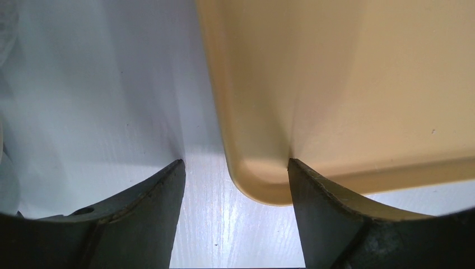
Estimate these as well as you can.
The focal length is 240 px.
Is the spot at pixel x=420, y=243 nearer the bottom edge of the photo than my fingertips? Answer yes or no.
yes
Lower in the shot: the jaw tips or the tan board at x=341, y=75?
the jaw tips
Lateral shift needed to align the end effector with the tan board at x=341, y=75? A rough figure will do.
6 cm to the right
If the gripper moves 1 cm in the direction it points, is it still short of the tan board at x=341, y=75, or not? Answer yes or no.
yes
